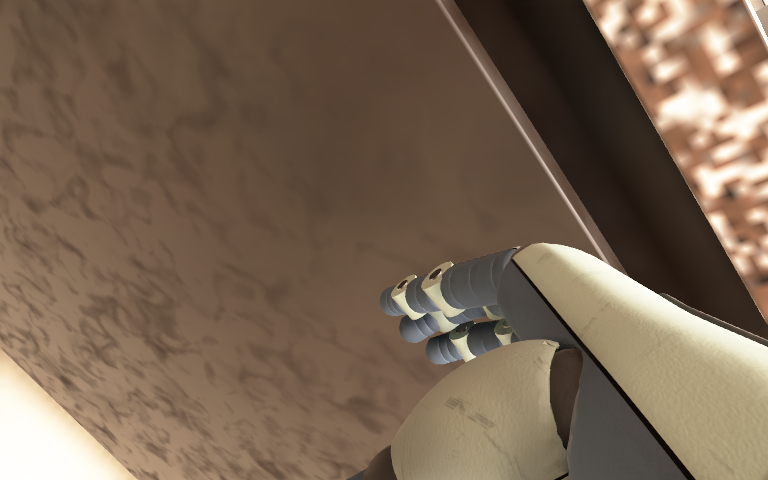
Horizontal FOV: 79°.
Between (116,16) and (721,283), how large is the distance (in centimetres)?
34.4

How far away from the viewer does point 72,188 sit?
1.117ft

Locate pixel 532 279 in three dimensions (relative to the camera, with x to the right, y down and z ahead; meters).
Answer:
(0.033, 0.009, 0.101)

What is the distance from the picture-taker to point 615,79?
0.210 m

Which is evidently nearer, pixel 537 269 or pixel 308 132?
pixel 537 269

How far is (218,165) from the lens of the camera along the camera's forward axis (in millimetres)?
270

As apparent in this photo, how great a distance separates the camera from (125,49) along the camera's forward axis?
25.4 cm

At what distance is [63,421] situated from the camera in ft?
2.275

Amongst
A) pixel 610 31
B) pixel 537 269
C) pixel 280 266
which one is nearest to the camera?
pixel 537 269

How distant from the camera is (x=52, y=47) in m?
0.275

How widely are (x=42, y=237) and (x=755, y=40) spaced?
0.484 meters

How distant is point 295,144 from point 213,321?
0.182 meters

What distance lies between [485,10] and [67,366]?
0.563 m

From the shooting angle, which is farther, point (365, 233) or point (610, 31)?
point (365, 233)

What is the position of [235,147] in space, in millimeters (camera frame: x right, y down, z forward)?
(-83, -52, 258)

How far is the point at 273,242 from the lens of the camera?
0.935ft

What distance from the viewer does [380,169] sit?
0.228 meters

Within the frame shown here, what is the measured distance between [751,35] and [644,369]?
0.492 ft

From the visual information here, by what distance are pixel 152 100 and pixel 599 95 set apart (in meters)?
0.238

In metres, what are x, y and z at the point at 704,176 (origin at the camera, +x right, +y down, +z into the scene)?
(0.124, -0.025, 0.179)

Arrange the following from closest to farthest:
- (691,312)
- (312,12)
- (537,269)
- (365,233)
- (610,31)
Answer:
(691,312) → (537,269) → (610,31) → (312,12) → (365,233)

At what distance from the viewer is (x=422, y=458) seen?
0.265 feet
